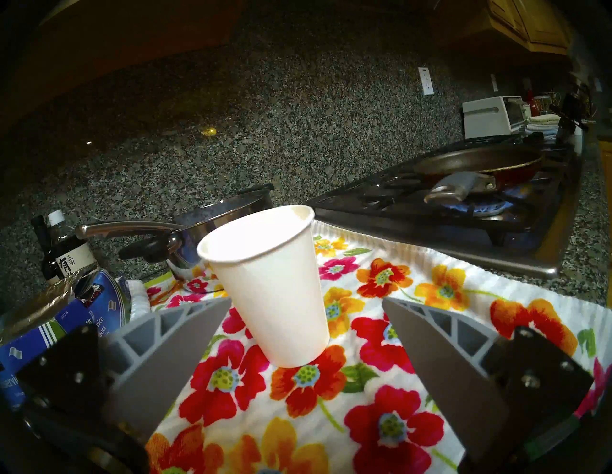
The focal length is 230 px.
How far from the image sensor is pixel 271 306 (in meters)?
0.141

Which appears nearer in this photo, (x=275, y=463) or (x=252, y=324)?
(x=275, y=463)

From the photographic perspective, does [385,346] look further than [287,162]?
No

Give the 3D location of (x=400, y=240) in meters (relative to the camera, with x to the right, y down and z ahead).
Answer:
(0.121, 0.003, 0.292)

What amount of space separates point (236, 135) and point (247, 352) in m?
0.507

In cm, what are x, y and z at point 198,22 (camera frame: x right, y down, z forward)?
(-20.9, -42.2, 36.6)

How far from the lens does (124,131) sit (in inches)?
16.89

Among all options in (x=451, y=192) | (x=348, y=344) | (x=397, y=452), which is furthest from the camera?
(x=348, y=344)

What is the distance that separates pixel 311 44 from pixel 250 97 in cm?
25.4

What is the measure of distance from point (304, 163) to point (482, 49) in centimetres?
115.1

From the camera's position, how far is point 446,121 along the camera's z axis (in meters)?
0.930

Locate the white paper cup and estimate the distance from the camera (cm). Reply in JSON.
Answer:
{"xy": [270, 281], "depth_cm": 13.3}

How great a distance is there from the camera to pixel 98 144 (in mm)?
408

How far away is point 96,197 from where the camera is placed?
42.5 centimetres

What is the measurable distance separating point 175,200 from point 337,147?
47.3 cm

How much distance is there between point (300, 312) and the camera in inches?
5.94

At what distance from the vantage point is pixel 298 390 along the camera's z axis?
15.2 cm

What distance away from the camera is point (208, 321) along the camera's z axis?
10.2 centimetres
